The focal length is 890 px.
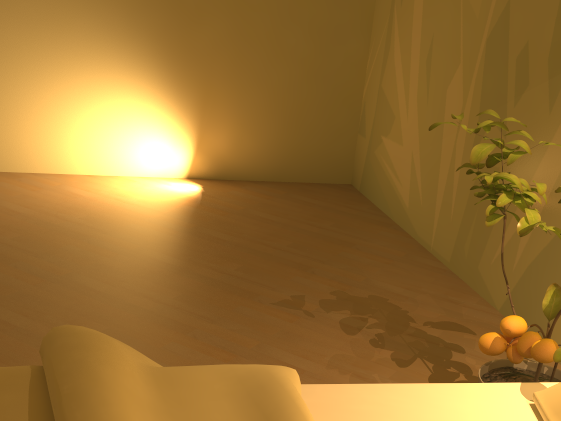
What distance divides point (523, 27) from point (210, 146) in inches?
71.7

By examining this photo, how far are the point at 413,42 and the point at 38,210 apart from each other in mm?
1822

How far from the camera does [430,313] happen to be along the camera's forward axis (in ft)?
10.4

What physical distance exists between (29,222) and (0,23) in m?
1.06

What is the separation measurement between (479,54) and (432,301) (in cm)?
96

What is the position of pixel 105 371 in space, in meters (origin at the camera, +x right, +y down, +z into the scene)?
(-0.30, 0.27, 1.49)

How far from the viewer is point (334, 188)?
463 cm

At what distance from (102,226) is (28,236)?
334 millimetres

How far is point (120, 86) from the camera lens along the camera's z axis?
14.0ft

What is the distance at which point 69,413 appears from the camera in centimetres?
135

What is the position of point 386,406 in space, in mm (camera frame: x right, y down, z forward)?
(197, 368, 1705)

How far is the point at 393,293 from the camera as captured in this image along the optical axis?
10.9 ft

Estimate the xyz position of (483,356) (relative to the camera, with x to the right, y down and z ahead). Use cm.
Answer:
(64, 46, 289)

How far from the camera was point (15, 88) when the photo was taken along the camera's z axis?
4.15 m

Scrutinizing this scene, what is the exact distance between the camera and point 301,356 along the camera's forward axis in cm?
273

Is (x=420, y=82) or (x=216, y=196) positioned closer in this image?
(x=420, y=82)

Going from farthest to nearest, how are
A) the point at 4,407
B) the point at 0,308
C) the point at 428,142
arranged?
1. the point at 428,142
2. the point at 0,308
3. the point at 4,407

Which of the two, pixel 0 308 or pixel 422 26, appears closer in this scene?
pixel 0 308

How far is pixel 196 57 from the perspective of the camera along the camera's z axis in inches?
170

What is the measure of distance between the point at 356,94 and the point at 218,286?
5.81ft

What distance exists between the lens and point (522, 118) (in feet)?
10.3

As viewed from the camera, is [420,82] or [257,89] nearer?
[420,82]

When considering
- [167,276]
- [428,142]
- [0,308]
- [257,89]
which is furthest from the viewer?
[257,89]
